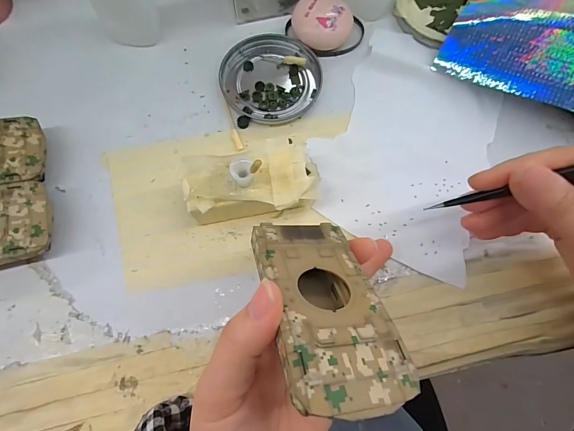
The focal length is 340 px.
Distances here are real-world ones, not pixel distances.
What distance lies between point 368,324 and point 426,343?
104 mm

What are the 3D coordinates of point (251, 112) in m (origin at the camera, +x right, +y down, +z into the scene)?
(-0.028, -0.080, 0.260)

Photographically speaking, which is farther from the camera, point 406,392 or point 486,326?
point 486,326

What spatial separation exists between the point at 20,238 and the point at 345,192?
0.215 meters

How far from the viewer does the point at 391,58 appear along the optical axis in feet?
0.912

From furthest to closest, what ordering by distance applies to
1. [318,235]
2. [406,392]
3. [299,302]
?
[318,235], [299,302], [406,392]

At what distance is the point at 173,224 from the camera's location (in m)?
0.235

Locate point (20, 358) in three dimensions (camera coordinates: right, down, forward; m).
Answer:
(-0.167, 0.090, 0.210)

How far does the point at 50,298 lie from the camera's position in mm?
221

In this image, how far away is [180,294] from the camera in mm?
226

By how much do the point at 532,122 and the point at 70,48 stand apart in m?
0.379

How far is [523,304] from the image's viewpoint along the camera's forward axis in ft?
0.721

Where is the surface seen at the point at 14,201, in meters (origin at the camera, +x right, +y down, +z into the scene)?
(-0.175, -0.009, 0.216)

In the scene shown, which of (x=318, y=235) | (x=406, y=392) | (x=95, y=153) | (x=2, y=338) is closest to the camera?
(x=406, y=392)

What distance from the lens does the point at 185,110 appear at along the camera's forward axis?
0.867 feet

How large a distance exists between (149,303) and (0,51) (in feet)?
0.813

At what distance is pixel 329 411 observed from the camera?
11.1 centimetres

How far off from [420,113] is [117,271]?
0.254 metres

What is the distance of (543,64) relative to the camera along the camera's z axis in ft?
0.833

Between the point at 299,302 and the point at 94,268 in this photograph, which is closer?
the point at 299,302

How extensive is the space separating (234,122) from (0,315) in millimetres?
202

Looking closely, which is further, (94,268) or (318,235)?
(94,268)

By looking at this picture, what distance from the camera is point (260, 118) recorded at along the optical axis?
0.852 feet
